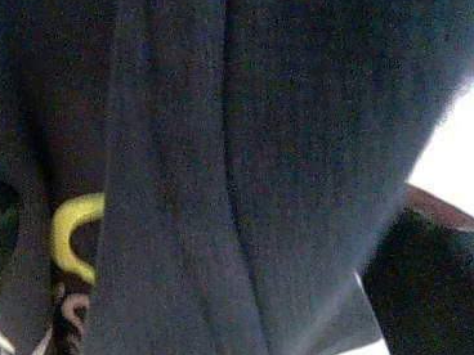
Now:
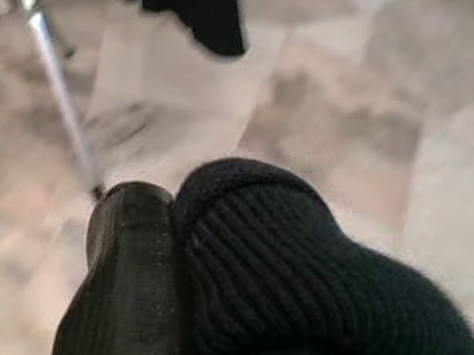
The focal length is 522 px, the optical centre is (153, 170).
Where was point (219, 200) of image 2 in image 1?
on the gripper
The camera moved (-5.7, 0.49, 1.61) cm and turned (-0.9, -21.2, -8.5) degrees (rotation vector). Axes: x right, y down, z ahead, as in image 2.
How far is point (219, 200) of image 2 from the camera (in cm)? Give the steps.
Same point in image 1: it moves with the camera, so can't triangulate
Depth by eye ≈ 7.0 cm
